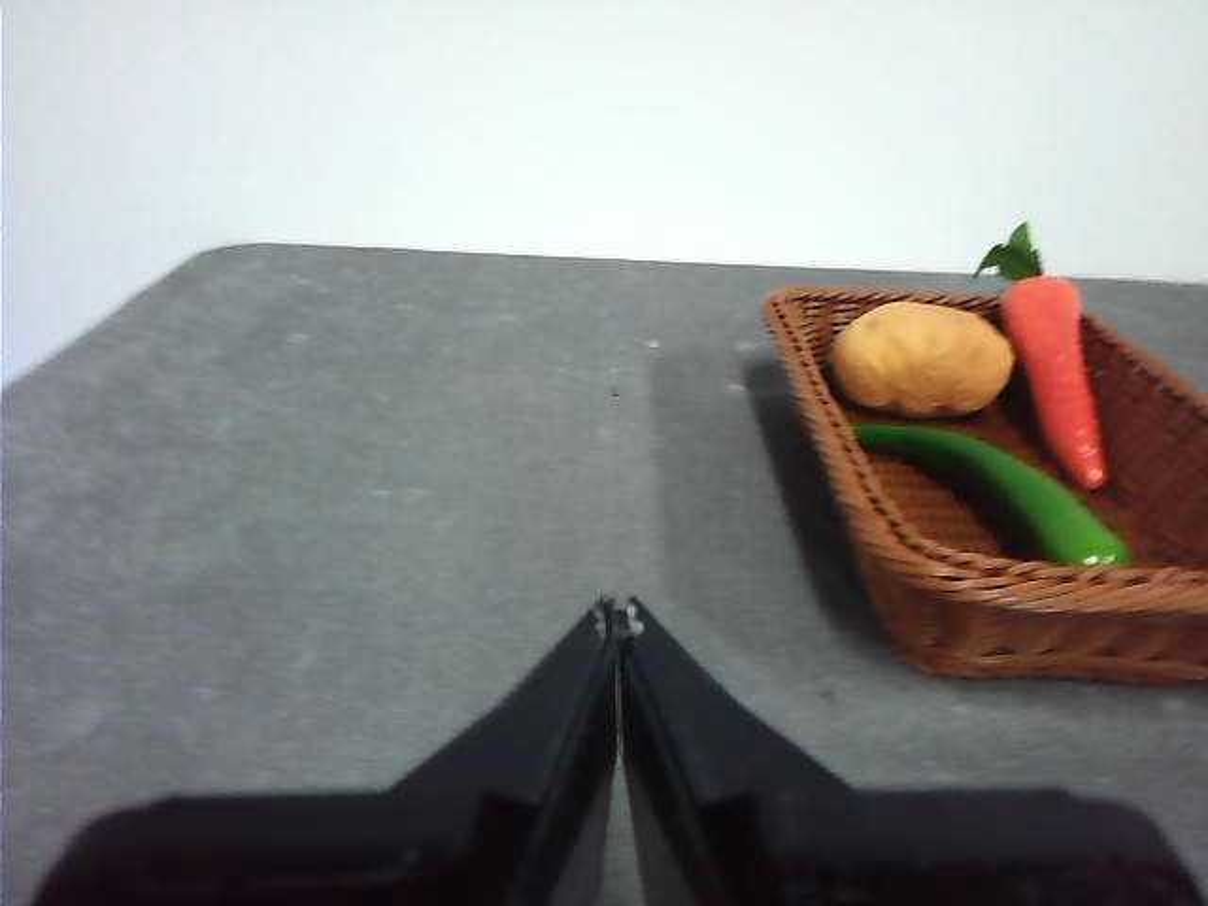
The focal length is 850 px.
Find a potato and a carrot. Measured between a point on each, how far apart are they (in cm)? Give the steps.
Potato: at (920, 357), depth ≈ 44.9 cm
Carrot: at (1056, 374), depth ≈ 44.8 cm
Offset across the image ≈ 7.0 cm
Depth offset = 44.9 − 44.8 = 0.1 cm
Straight-line distance = √(offset across the image² + depth offset²) = √(7.0² + 0.1²) = 7.0 cm
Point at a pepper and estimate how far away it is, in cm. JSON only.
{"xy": [995, 491], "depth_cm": 37.0}
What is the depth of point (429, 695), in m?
0.295
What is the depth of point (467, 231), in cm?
73.4
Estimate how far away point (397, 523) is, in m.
0.383
